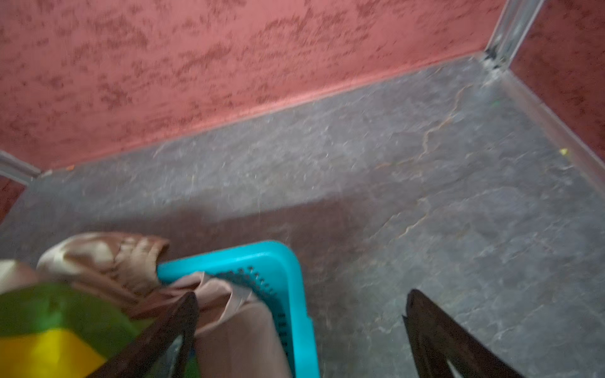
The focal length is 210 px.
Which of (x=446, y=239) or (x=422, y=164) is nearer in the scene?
(x=446, y=239)

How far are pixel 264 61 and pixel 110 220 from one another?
43.1 cm

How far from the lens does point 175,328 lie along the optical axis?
7.8 centimetres

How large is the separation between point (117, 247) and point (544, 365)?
418mm

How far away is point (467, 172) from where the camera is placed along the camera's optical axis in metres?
0.288

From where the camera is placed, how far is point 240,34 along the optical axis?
369 millimetres

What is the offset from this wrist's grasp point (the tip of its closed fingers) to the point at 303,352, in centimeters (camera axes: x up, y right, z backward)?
(-5.8, 0.5, -5.1)

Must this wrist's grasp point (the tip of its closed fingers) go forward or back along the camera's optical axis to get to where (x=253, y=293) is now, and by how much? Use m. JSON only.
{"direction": "forward", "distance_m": 0.126}

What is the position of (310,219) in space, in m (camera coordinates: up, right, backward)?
(-0.050, 0.018, -0.316)

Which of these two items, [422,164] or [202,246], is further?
[202,246]

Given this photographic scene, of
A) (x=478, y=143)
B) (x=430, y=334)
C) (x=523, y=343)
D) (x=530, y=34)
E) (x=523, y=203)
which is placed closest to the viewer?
(x=430, y=334)

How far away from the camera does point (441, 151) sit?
313 millimetres

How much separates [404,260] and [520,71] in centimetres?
42.1

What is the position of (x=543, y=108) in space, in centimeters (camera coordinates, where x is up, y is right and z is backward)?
(10.3, 36.0, -31.1)

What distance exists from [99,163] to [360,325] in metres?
0.696

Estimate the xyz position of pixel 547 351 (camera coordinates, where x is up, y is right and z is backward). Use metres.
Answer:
(-0.142, 0.224, -0.191)

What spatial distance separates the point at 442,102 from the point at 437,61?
0.349ft

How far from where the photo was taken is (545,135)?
0.934 feet

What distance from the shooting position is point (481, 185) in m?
0.275

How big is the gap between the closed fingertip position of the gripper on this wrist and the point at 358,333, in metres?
0.186

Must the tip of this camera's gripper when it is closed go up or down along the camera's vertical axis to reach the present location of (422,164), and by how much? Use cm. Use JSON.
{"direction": "up", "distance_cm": 7.6}

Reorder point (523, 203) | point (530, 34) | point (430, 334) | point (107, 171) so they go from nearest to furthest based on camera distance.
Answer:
point (430, 334)
point (523, 203)
point (530, 34)
point (107, 171)

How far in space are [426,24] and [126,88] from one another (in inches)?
23.16

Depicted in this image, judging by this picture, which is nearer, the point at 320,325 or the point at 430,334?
the point at 430,334

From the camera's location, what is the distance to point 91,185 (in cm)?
51.0

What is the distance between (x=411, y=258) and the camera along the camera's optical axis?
0.255 m

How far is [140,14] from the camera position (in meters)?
0.336
